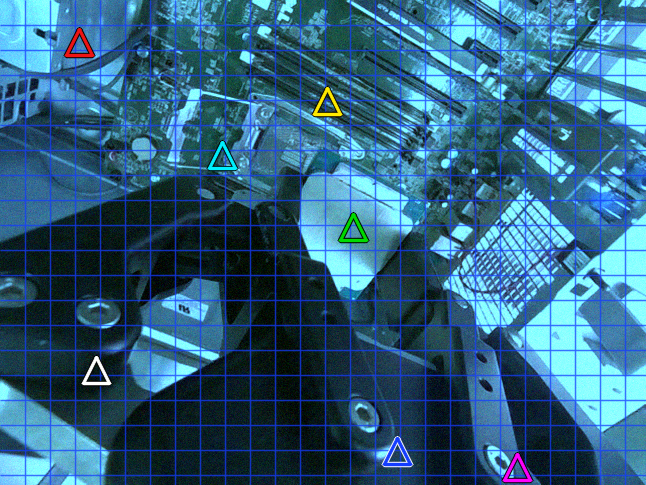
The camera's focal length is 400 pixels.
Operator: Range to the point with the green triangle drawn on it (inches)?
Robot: About 5.7 inches.
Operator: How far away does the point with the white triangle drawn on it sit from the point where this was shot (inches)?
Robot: About 2.3 inches.
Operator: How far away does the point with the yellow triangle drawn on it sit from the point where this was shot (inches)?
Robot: About 12.2 inches.
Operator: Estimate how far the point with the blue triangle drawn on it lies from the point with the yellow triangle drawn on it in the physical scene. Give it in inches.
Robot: About 11.1 inches.
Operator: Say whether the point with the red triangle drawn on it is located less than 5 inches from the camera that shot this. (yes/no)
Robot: No.
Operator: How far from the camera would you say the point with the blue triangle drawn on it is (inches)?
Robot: About 2.7 inches.
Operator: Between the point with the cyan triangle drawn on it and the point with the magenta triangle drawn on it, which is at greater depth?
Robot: The point with the cyan triangle drawn on it.
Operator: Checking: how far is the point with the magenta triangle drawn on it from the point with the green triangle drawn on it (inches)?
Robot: About 3.6 inches.
